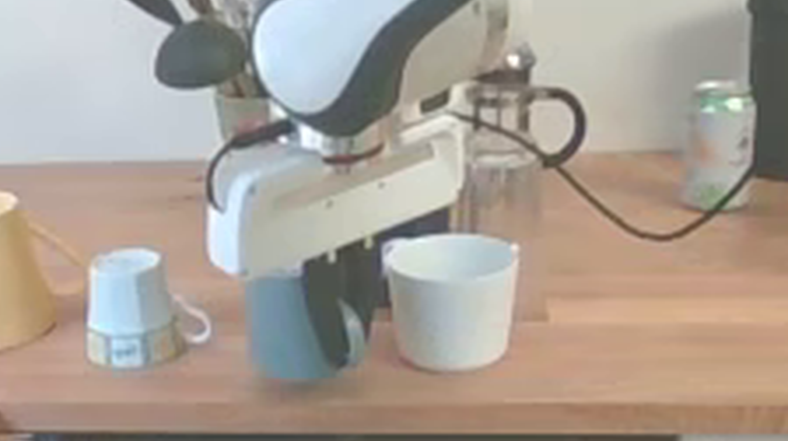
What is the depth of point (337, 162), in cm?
90.8
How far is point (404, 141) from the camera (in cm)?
93.4
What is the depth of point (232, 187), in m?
0.886
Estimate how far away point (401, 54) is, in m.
0.719
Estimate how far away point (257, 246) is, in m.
0.904
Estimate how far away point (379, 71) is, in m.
0.727
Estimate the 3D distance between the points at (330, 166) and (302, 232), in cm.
4.8
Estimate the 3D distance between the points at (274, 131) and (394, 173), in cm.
10.2
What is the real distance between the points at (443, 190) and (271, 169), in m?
0.157
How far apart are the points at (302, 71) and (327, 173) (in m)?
0.177
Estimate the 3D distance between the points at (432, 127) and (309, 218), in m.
0.107
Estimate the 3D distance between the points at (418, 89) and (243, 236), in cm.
17.3
